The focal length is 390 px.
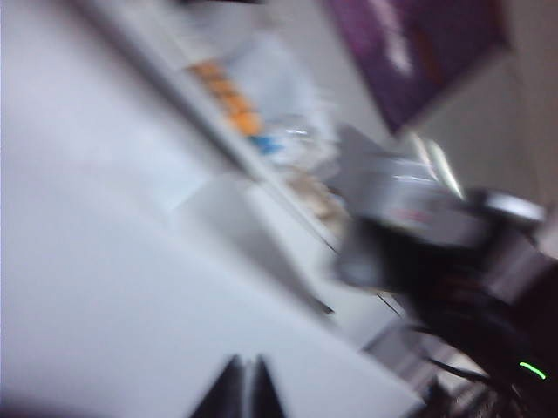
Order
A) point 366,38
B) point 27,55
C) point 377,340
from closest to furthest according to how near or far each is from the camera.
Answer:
1. point 27,55
2. point 377,340
3. point 366,38

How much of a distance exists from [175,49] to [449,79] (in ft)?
4.37

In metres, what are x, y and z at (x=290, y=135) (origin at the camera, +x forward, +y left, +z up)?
(0.729, -0.008, 0.138)

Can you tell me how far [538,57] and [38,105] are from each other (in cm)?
185.0

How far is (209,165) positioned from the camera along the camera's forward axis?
57.0cm

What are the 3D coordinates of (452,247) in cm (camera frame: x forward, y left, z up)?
(30.3, -12.6, -2.9)

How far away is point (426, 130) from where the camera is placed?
166.8 cm

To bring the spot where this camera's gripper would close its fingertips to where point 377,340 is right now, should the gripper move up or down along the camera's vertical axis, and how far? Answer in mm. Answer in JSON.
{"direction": "down", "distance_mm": 295}

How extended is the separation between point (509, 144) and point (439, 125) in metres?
0.47

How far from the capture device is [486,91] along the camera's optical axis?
1.68 metres

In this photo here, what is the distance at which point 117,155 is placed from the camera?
19.97 inches

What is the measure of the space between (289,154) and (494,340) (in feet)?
1.63

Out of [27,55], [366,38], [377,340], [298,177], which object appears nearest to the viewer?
[27,55]

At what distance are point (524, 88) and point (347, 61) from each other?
872 millimetres

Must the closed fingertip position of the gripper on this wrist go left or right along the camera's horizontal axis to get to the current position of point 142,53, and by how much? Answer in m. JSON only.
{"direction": "left", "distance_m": 0.158}

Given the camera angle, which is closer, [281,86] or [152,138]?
[152,138]

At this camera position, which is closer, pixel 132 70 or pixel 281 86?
pixel 132 70

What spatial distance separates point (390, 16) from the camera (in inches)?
52.81

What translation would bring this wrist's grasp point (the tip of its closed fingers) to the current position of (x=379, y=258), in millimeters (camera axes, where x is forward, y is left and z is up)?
(207, -80, 1)

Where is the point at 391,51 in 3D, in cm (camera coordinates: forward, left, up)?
(141.3, -37.5, 56.4)

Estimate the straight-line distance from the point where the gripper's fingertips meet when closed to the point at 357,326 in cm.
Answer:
91.7

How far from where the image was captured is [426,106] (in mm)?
1604

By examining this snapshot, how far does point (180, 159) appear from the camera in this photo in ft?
1.80

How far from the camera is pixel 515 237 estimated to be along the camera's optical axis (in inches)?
11.79

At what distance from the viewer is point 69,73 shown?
0.44 meters

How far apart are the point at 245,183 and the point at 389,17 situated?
3.391ft

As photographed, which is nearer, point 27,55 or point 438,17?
point 27,55
